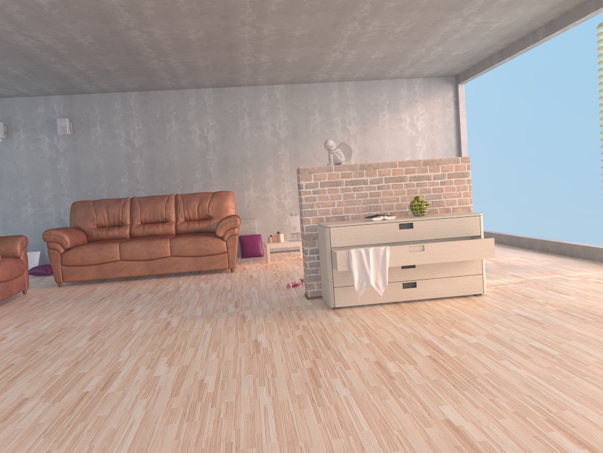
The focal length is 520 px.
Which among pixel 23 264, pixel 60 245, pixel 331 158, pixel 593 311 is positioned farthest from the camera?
pixel 60 245

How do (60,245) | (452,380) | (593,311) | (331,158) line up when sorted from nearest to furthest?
1. (452,380)
2. (593,311)
3. (331,158)
4. (60,245)

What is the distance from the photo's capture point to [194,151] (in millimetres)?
7611

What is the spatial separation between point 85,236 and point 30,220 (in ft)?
5.11

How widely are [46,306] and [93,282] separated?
1351 mm

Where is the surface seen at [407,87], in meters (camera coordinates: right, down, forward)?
(1.60, -2.11, 7.90)

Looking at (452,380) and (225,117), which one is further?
(225,117)

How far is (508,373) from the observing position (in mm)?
2295

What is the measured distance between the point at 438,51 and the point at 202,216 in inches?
141

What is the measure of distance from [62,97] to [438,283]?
19.9 ft

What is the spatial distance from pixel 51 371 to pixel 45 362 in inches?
8.6

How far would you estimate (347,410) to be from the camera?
2019 millimetres

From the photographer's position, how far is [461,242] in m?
3.61

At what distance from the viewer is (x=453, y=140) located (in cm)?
802

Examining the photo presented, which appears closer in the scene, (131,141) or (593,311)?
(593,311)

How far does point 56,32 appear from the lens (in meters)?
4.78

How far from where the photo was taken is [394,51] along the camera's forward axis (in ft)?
20.6

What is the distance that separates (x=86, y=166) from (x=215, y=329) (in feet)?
16.3

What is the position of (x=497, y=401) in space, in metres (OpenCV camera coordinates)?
(0.75, 0.67, 2.00)

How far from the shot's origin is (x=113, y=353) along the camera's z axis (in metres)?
3.05

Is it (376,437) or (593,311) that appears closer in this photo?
(376,437)

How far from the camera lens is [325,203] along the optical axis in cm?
417

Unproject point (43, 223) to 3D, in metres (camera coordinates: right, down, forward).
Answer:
(-3.68, -0.04, 7.44)
